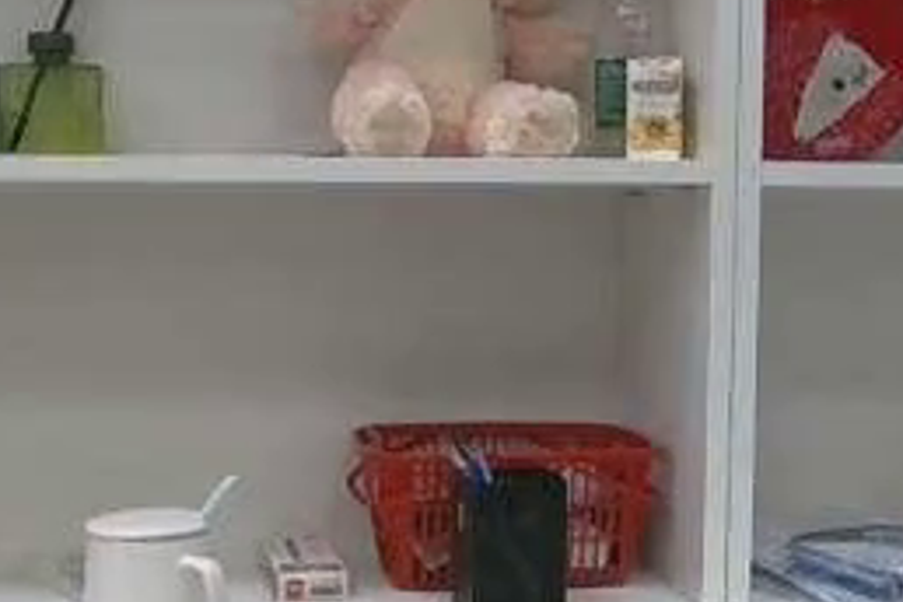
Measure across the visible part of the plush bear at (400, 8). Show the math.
Real span ≈ 20.9 cm
Endpoints: (309, 8), (551, 8)
Span in pixels = 551 − 309 = 242 px
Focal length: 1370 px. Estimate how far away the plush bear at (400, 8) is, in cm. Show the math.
Depth = focal length × real span / span in pixels = 1370 × 20.9 / 242 = 118.3 cm
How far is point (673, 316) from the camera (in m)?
1.123
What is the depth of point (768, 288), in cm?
128.0
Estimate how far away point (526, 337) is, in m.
1.266
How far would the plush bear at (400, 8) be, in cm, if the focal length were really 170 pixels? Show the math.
Depth = focal length × real span / span in pixels = 170 × 20.9 / 242 = 14.7 cm
